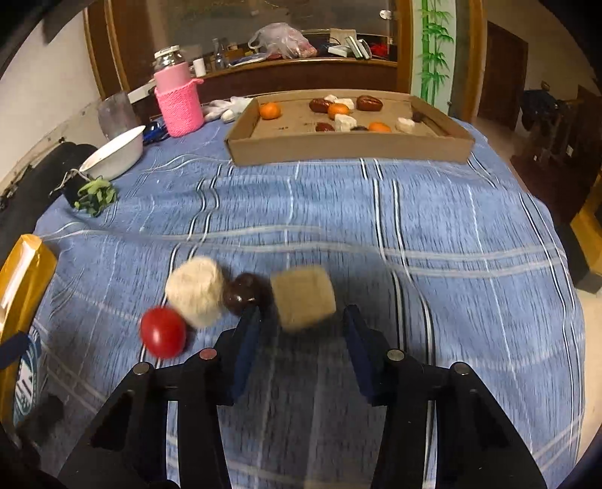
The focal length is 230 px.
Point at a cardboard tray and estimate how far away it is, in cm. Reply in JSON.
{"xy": [350, 151], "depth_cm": 22.4}
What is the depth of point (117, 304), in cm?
14.1
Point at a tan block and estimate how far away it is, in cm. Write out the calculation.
Location: (303, 301)
Opposite edges: (296, 266), (311, 325)
Apparent size = sqrt((311 - 296)^2 + (325 - 266)^2) = 61 px
Real size ≈ 3.2 cm
Distance = focal length * real size / apparent size = 230 * 3.2 / 61 = 12.1 cm
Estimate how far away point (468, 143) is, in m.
0.205
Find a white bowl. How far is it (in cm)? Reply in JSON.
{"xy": [115, 152], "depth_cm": 26.0}
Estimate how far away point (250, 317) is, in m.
0.104
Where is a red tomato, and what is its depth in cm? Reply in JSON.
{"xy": [163, 332], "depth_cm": 10.5}
